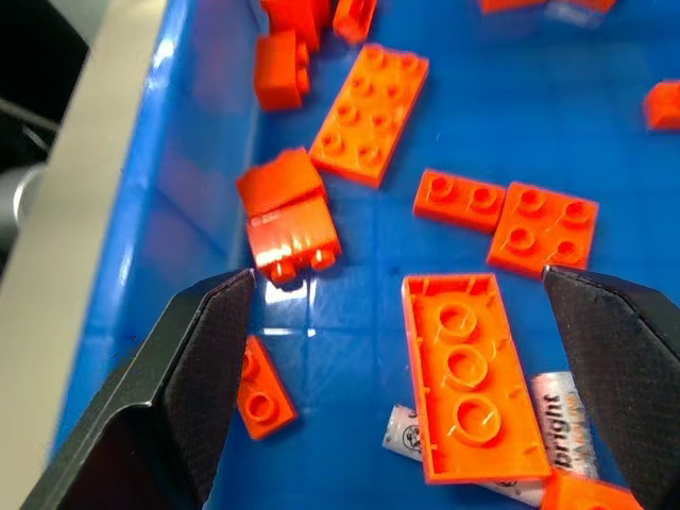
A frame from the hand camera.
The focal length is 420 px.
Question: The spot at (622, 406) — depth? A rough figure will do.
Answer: ~3 in.

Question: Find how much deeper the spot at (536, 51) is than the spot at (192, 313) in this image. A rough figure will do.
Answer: ~5 in.

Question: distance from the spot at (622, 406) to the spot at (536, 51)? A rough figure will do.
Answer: ~7 in.

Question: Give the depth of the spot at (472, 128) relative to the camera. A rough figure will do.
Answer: ~7 in.

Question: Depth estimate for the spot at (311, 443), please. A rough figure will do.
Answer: ~5 in.

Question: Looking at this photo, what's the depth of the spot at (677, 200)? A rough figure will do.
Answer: ~6 in.

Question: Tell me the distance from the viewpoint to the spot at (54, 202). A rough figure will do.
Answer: ~8 in.

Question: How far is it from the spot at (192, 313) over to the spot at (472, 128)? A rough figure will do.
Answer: ~6 in.

